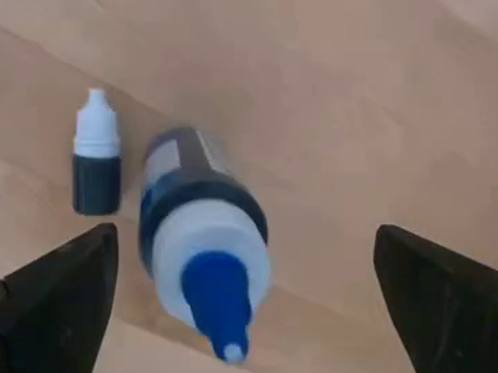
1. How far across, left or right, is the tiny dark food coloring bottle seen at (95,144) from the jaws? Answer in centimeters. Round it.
Maybe 5 cm to the left.
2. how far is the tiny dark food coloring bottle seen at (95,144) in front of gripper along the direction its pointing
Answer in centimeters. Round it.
Something like 6 cm.
